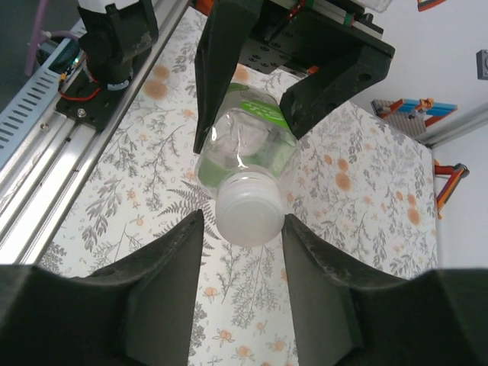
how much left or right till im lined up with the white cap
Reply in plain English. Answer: Probably 4 mm to the right.
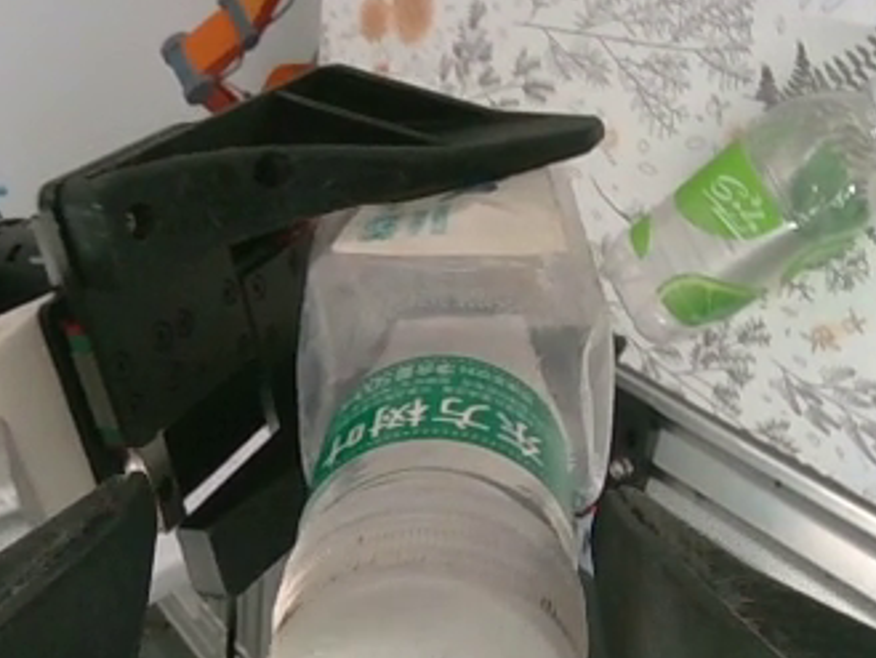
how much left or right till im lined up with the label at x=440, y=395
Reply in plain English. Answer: Probably 10 mm to the right.
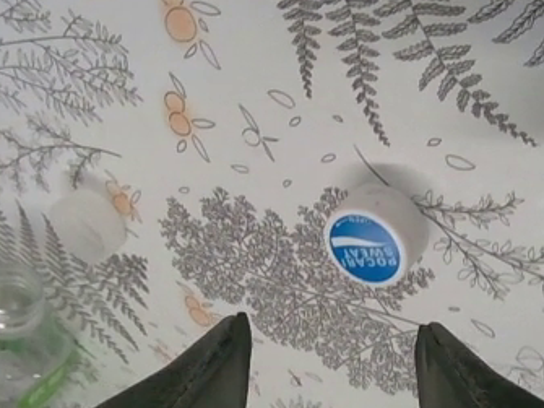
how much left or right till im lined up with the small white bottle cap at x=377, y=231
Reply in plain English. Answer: Probably 13 mm to the right.
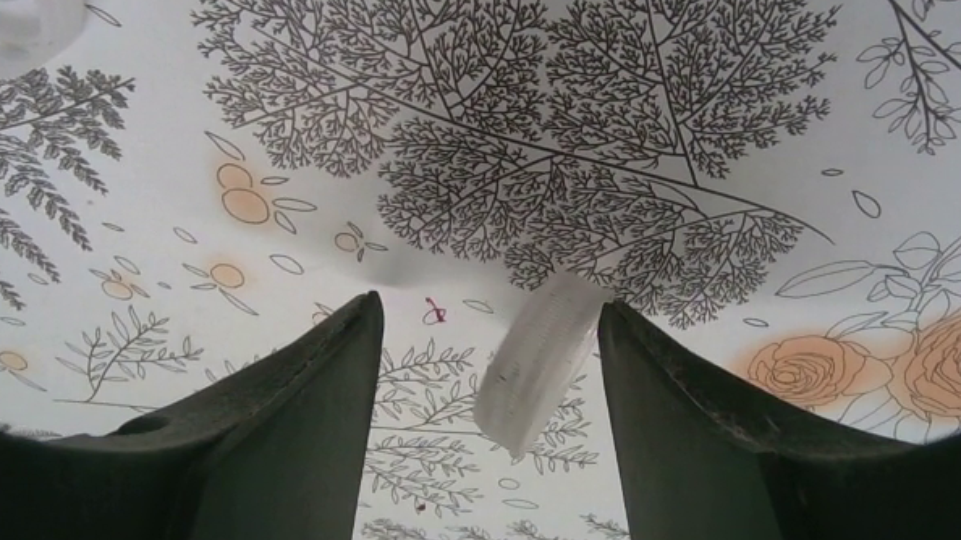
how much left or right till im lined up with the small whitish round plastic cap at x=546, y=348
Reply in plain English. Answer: Probably 13 mm to the right.
